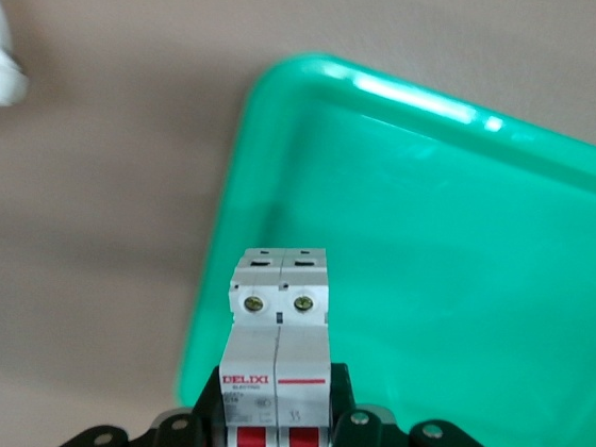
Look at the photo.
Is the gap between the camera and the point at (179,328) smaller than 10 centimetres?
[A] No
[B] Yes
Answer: [A]
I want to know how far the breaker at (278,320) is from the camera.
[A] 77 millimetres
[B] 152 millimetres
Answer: [B]
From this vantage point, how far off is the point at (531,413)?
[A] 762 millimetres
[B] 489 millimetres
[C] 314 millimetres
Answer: [C]
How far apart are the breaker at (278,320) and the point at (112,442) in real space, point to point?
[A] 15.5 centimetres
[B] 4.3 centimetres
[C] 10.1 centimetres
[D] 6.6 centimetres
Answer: [D]
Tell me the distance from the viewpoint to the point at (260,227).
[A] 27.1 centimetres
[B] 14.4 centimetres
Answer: [A]
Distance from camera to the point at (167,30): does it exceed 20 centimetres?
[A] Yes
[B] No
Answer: [A]
